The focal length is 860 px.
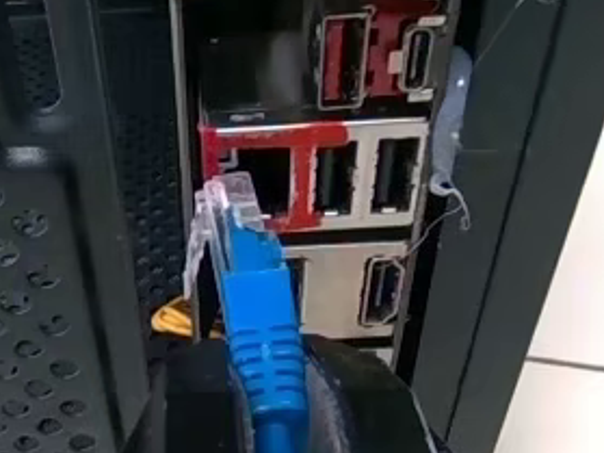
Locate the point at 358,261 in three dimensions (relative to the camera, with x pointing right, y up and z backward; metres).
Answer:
(0.009, -0.006, -0.139)

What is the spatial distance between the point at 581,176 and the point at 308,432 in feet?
0.229

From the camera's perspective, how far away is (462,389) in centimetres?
16.1

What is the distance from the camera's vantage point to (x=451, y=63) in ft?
0.393

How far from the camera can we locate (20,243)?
12.4 cm

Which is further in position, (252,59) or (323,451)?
(252,59)

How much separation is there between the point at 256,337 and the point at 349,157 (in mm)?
47

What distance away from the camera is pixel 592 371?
0.256m

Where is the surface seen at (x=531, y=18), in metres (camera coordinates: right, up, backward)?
(0.029, 0.026, -0.117)

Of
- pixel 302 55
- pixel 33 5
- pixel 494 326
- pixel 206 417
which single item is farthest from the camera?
pixel 494 326

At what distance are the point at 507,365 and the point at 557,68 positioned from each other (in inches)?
2.34

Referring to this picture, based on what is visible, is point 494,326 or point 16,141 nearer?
point 16,141

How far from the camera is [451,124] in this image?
12.6cm

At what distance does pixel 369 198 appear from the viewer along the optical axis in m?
0.131

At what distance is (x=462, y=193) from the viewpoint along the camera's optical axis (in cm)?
13.2

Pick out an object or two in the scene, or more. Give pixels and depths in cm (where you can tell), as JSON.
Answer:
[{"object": "blue ethernet cable", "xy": [258, 337]}, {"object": "port", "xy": [256, 172], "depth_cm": 12.8}]

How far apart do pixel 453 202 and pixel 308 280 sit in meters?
0.026

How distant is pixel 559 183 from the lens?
0.439ft
